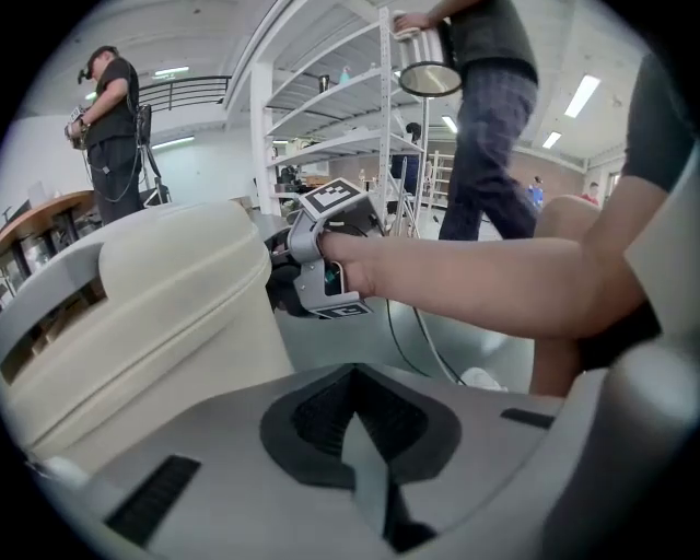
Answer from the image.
Give the depth of the surface at (276, 190) relative to the camera. Report lengths in centimetres. -> around 201.6 cm
Between the surface at (352, 223) and the surface at (410, 147), which is nearer the lens? -> the surface at (352, 223)
the depth at the surface at (221, 195) (centimetres)? -> around 381.8 cm
